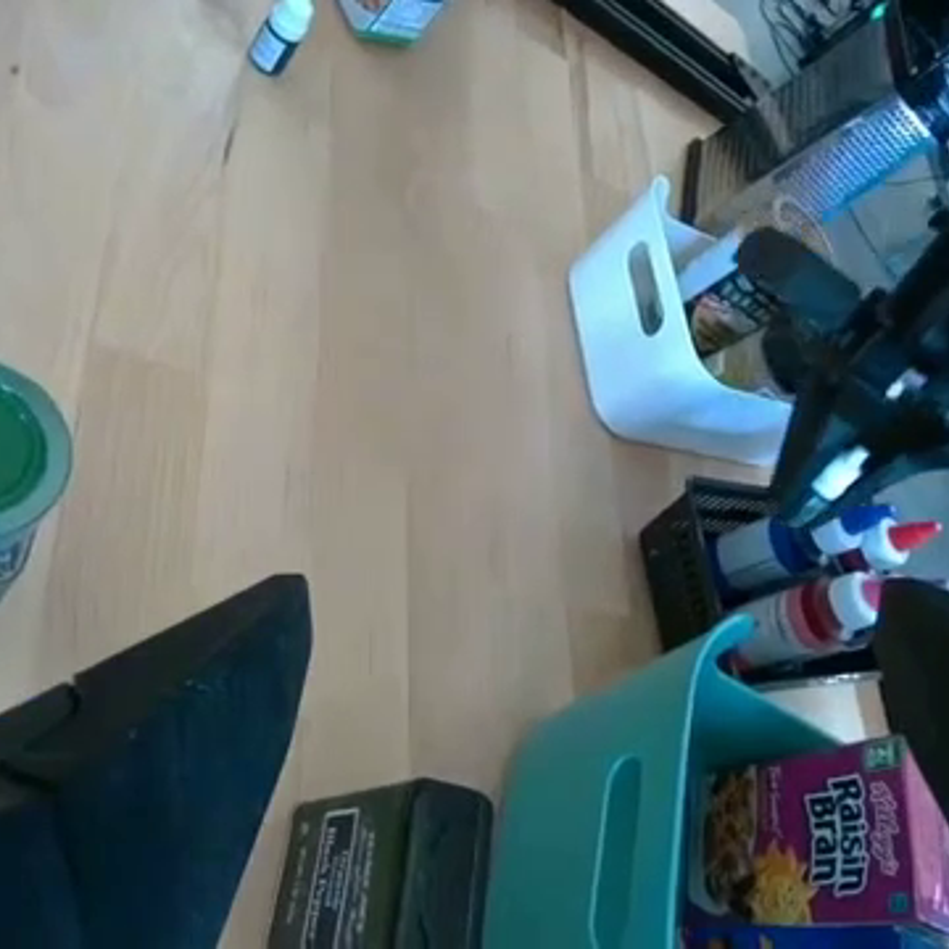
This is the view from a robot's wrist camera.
**Which is more near to the fingers, the teal basket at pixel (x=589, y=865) or the tiny white-capped bottle?
(A) the teal basket (B) the tiny white-capped bottle**
A

